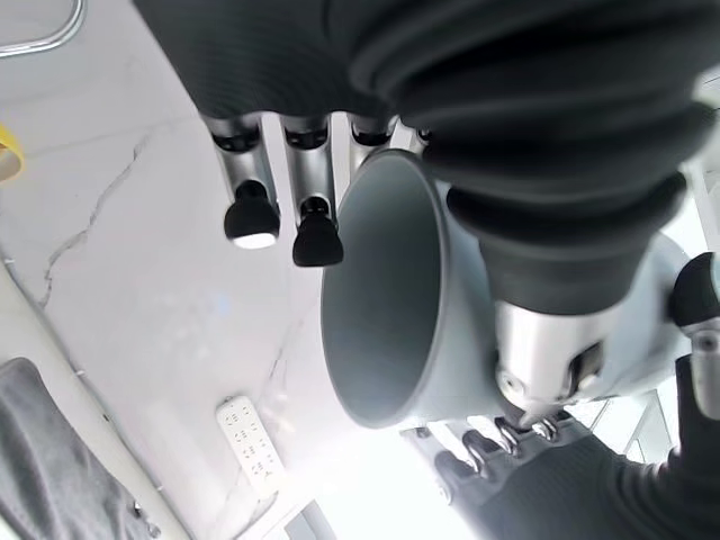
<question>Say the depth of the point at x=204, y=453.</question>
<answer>65.9 cm.</answer>
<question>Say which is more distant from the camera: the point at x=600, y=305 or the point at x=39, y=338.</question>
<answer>The point at x=39, y=338.</answer>
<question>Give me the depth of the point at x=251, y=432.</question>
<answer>70.9 cm.</answer>
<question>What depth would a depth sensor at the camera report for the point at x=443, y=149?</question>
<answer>6.6 cm.</answer>
